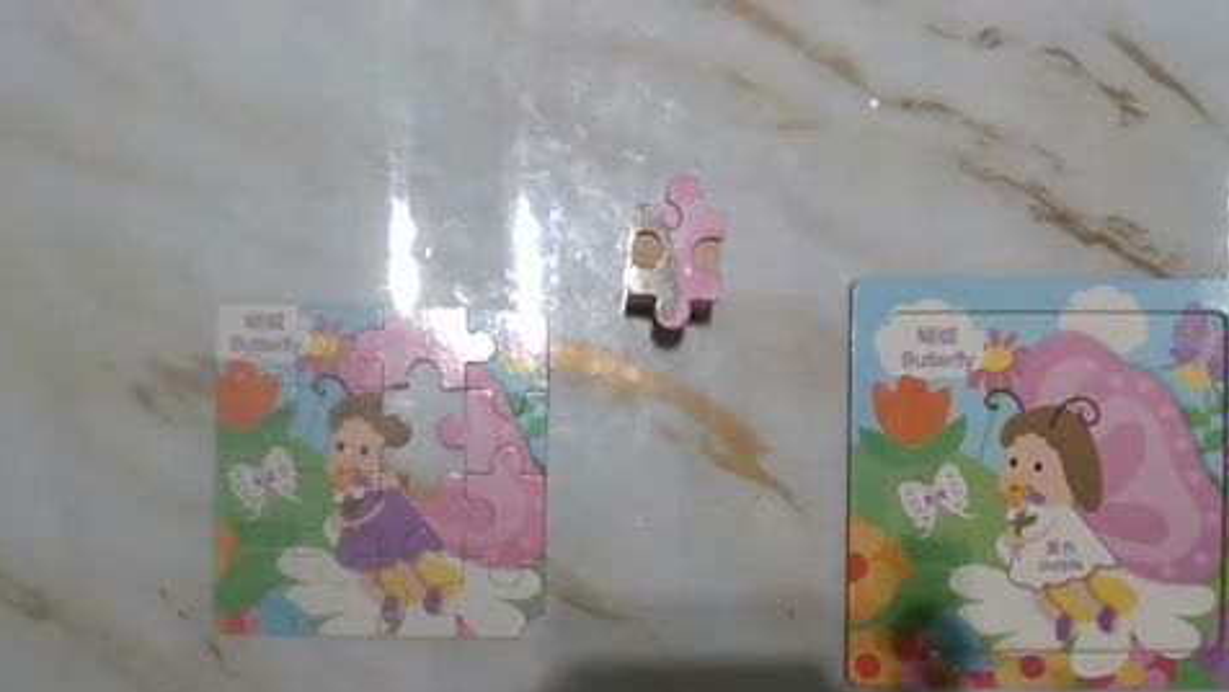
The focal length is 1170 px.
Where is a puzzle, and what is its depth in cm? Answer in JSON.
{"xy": [370, 546], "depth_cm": 42.6}
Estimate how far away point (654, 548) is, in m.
0.43
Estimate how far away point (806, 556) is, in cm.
42.6
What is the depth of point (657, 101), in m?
0.42
